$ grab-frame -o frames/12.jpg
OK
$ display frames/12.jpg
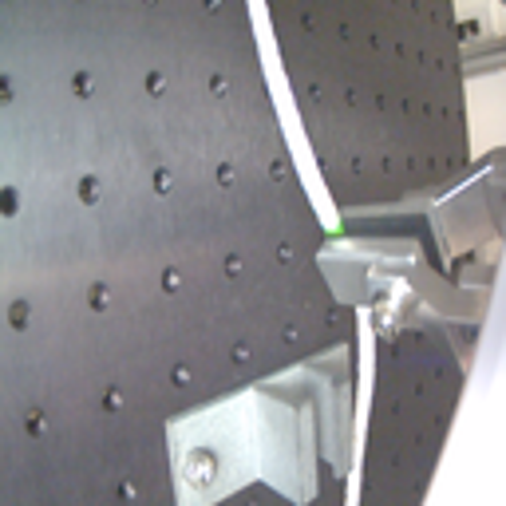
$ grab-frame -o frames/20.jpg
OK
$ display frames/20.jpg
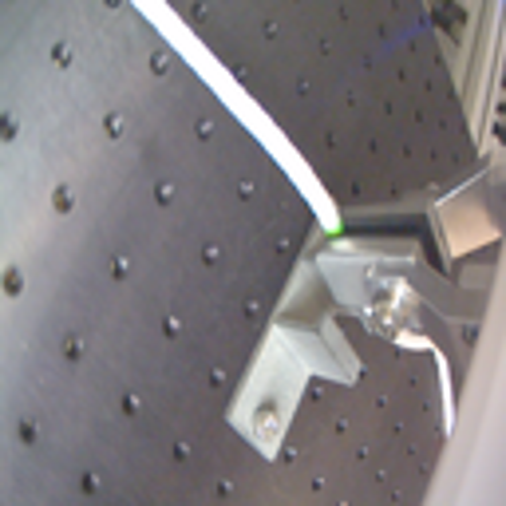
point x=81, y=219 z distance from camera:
12.4cm
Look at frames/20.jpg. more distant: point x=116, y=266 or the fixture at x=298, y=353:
The fixture at x=298, y=353
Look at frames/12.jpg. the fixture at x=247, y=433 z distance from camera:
15.1cm
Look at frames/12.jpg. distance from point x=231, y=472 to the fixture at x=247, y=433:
1.3cm
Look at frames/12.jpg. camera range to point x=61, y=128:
11.3cm
